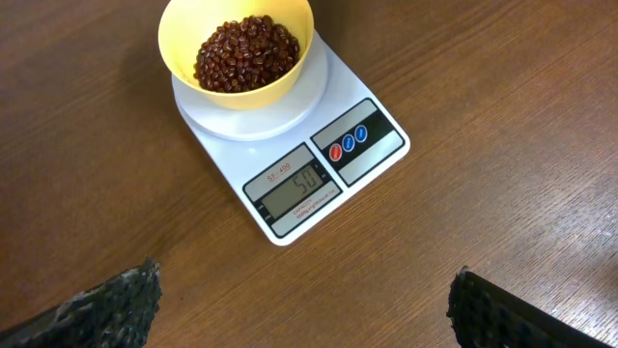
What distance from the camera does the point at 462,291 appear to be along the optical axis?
0.305 feet

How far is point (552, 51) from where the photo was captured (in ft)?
1.060

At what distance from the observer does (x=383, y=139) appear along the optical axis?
282 mm

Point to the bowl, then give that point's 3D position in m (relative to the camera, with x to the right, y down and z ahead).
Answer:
(179, 71), at (-0.107, -0.085, 0.255)

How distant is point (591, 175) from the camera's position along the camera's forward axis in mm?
285

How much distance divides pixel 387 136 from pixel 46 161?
33.1cm

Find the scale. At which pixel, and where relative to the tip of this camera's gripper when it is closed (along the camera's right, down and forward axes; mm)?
(372,145), offset (57, -60, 185)

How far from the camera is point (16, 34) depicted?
353mm

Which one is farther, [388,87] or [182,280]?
[388,87]

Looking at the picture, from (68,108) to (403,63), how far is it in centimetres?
35.1

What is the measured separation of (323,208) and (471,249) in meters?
0.134

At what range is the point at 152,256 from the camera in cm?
27.5

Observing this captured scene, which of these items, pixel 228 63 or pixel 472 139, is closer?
pixel 228 63

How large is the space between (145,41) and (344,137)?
25.0cm

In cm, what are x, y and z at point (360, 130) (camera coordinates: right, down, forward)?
(4.6, -3.9, 28.2)

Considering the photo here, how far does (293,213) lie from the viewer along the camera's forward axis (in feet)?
0.871

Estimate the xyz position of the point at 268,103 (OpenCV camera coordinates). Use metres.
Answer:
(-0.034, -0.059, 0.262)

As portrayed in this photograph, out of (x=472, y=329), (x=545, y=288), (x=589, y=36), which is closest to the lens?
(x=472, y=329)

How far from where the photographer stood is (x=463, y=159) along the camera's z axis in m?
0.293
